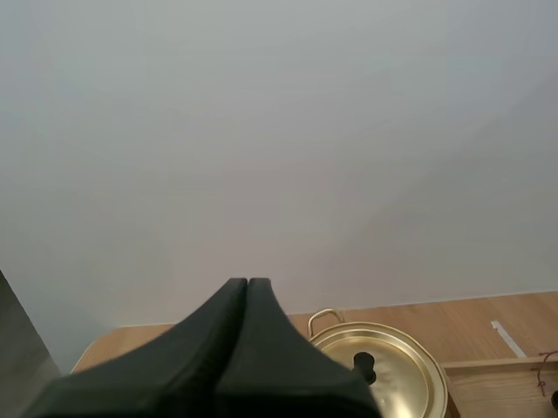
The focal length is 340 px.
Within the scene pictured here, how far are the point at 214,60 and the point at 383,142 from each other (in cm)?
24.6

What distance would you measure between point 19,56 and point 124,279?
0.35 meters

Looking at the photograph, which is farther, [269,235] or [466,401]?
[269,235]

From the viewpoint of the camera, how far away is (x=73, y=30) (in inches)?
15.84

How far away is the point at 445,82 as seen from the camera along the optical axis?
0.43 m

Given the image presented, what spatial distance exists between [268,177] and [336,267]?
0.19 metres

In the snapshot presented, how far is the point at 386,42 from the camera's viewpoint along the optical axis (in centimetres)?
41.3

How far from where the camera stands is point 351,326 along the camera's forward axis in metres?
0.45

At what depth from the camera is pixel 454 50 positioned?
418 millimetres

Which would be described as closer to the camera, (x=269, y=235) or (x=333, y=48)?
(x=333, y=48)

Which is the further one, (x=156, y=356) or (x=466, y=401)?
(x=466, y=401)

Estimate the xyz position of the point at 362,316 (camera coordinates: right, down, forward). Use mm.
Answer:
(130, 184, 572)

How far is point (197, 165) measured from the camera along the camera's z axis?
478 millimetres

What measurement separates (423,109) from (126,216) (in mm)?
451

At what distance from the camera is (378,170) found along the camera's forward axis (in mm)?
485

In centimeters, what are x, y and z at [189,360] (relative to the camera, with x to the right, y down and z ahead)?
(-1.7, 2.8, 6.1)

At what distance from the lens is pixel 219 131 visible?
0.46m

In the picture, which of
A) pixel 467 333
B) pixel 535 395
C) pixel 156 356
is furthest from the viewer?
pixel 467 333

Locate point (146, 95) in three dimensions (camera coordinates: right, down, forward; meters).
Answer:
(-0.180, -0.146, 0.436)

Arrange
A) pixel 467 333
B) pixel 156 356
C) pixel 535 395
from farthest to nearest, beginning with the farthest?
pixel 467 333 > pixel 535 395 > pixel 156 356

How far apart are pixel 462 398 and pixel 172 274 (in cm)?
44.7

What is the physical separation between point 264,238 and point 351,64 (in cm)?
27.7

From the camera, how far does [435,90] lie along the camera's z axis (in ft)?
1.44
